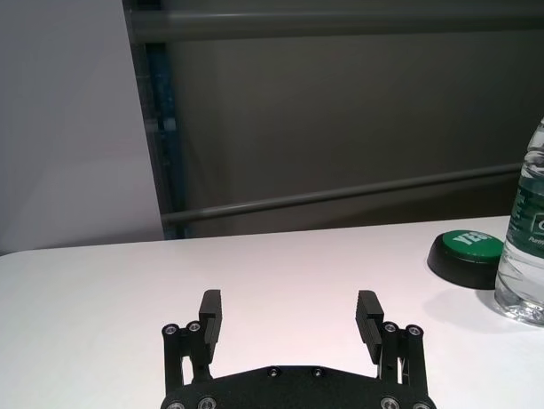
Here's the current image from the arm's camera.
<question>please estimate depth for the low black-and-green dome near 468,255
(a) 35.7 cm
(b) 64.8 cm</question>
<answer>a</answer>
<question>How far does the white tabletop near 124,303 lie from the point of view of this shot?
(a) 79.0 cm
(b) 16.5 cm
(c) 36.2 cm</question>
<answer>c</answer>
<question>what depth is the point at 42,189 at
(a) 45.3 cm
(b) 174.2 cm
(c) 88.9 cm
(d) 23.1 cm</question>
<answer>a</answer>
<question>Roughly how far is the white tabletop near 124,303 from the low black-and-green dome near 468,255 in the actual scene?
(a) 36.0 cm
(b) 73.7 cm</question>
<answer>a</answer>
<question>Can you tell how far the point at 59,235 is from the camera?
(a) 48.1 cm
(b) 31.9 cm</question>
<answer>a</answer>
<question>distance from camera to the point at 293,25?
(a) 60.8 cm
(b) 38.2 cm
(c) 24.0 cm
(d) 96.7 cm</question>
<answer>a</answer>
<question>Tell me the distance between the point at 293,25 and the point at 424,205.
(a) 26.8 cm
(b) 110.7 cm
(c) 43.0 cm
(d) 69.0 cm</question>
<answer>d</answer>
